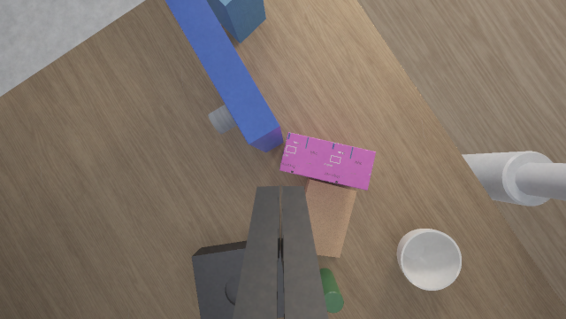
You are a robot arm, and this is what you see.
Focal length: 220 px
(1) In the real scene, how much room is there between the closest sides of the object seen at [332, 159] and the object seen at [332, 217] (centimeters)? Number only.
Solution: 0.5
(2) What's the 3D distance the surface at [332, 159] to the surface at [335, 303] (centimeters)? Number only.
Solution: 20.2
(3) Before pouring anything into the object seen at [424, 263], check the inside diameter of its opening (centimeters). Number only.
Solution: 8.4
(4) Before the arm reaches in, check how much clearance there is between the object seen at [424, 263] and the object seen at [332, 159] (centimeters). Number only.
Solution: 10.4
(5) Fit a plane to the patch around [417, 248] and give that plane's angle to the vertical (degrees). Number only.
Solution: 90
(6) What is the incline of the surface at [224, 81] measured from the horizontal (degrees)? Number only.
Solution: 0
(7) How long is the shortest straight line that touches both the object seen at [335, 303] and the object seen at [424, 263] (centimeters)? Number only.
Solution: 9.9
